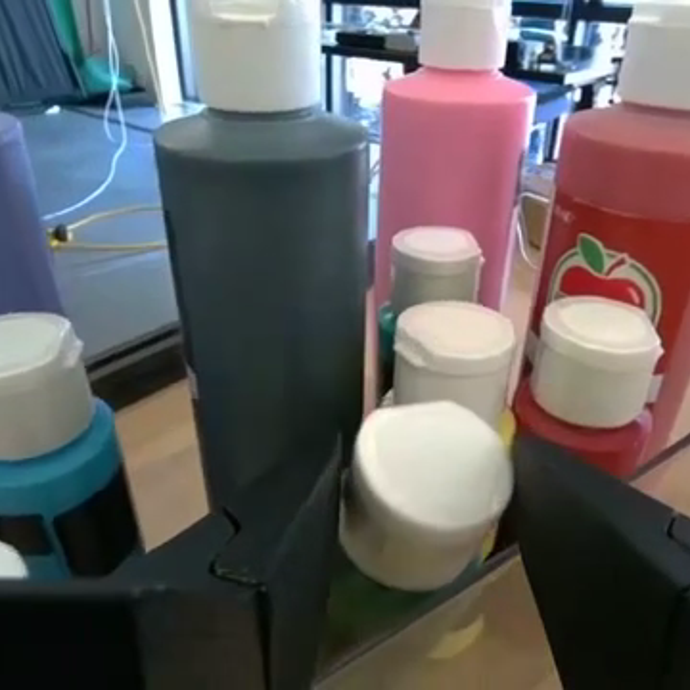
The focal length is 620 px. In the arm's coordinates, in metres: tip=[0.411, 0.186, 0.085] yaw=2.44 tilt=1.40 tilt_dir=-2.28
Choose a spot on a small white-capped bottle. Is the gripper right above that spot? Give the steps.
Small white-capped bottle: at (422, 487)
Going straight down, the gripper lands at: (423, 459)
Gap right in the picture ≈ -0.001 m
Gap up in the picture ≈ -0.014 m
Picture right, in the arm's axes = (cos(yaw), sin(yaw)) = (cos(2.44), sin(2.44)) = (-0.764, 0.645)
Picture up, in the arm's axes = (-sin(yaw), cos(yaw)) = (-0.645, -0.764)
Move = gap right * picture right + gap up * picture up = -0.001 * (-0.764, 0.645) + (-0.014) * (-0.645, -0.764) = (0.010, 0.010) m
Target = tip + move = (0.411, 0.186) + (0.010, 0.010) = (0.421, 0.196) m
Distance to move = sqrt(0.010^2 + 0.010^2) = 0.014 m
Lined up (within 0.02 m)? 0.014 < 0.02, so yes
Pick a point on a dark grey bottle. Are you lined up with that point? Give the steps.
Dark grey bottle: at (267, 252)
Going straight down, the gripper lands at: (423, 459)
Gap right in the picture ≈ -0.033 m
Gap up in the picture ≈ 0.040 m
Picture right, in the arm's axes = (cos(yaw), sin(yaw)) = (cos(2.44), sin(2.44)) = (-0.764, 0.645)
Picture up, in the arm's axes = (-sin(yaw), cos(yaw)) = (-0.645, -0.764)
Move = gap right * picture right + gap up * picture up = -0.033 * (-0.764, 0.645) + 0.040 * (-0.645, -0.764) = (-0.001, -0.052) m
Target = tip + move = (0.411, 0.186) + (-0.001, -0.052) = (0.410, 0.134) m
Distance to move = sqrt((-0.001)^2 + (-0.052)^2) = 0.052 m
Lined up (within 0.02 m)? 0.052 >= 0.02, so no
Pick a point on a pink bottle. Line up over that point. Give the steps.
Pink bottle: at (455, 154)
Going straight down, the gripper lands at: (423, 459)
Gap right in the picture ≈ 0.015 m
Gap up in the picture ≈ 0.105 m
Picture right, in the arm's axes = (cos(yaw), sin(yaw)) = (cos(2.44), sin(2.44)) = (-0.764, 0.645)
Picture up, in the arm's axes = (-sin(yaw), cos(yaw)) = (-0.645, -0.764)
Move = gap right * picture right + gap up * picture up = 0.015 * (-0.764, 0.645) + 0.105 * (-0.645, -0.764) = (-0.079, -0.071) m
Target = tip + move = (0.411, 0.186) + (-0.079, -0.071) = (0.332, 0.115) m
Distance to move = sqrt((-0.079)^2 + (-0.071)^2) = 0.106 m
Lined up before the move (within 0.02 m)? 0.106 >= 0.02, so no
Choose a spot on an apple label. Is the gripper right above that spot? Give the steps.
Apple label: at (648, 230)
Going straight down, the gripper lands at: (423, 459)
Gap right in the picture ≈ 0.057 m
Gap up in the picture ≈ 0.057 m
Picture right, in the arm's axes = (cos(yaw), sin(yaw)) = (cos(2.44), sin(2.44)) = (-0.764, 0.645)
Picture up, in the arm's axes = (-sin(yaw), cos(yaw)) = (-0.645, -0.764)
Move = gap right * picture right + gap up * picture up = 0.057 * (-0.764, 0.645) + 0.057 * (-0.645, -0.764) = (-0.080, -0.007) m
Target = tip + move = (0.411, 0.186) + (-0.080, -0.007) = (0.331, 0.179) m
Distance to move = sqrt((-0.080)^2 + (-0.007)^2) = 0.080 m
Lined up (within 0.02 m)? 0.080 >= 0.02, so no
